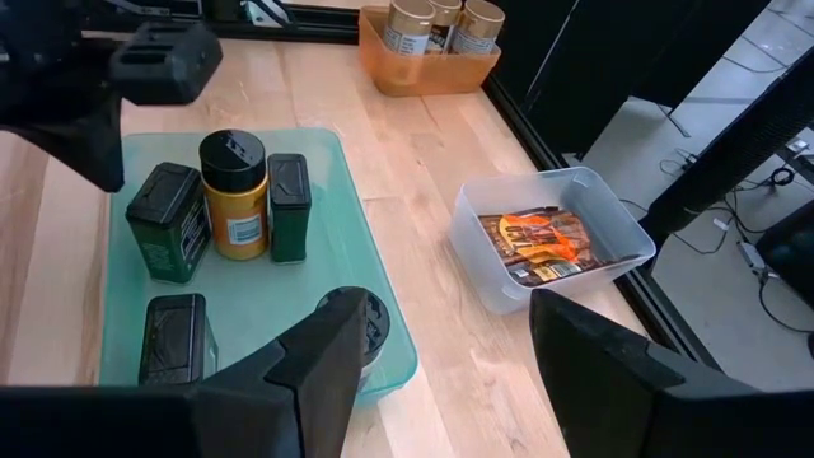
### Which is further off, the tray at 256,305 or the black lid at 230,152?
the tray

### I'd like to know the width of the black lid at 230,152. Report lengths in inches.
1.6 inches

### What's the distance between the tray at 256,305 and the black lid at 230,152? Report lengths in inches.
5.1 inches

